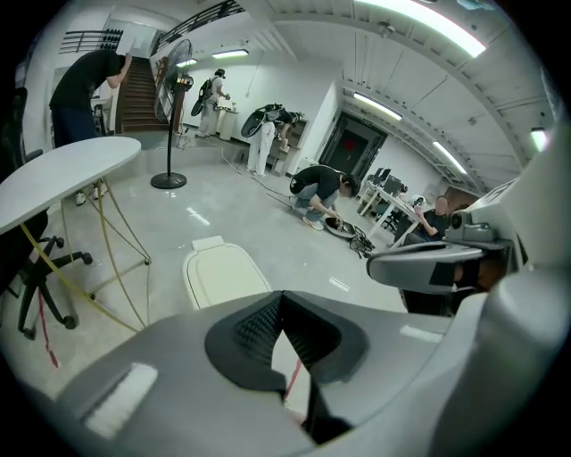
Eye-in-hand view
Query: What is the direct line distance between the standing fan located at column 169, row 135 and the spot at column 385, row 171 (centimetres)? Reply in plain English.
Result: I get 397.4 cm.
Query: So how far away from us is the spot at column 211, row 257 in this picture (centimetres)? Reply in plain English.
Result: I'd estimate 36.6 cm.
